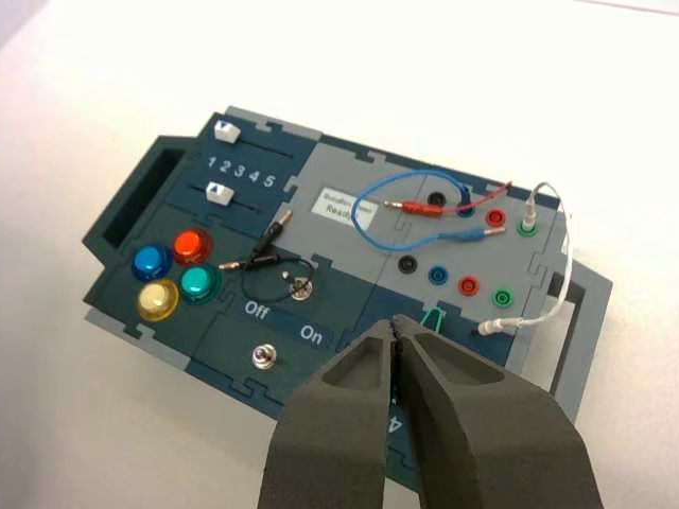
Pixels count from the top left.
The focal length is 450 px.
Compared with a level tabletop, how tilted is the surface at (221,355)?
0°
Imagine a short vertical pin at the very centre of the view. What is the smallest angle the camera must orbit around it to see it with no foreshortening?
63°
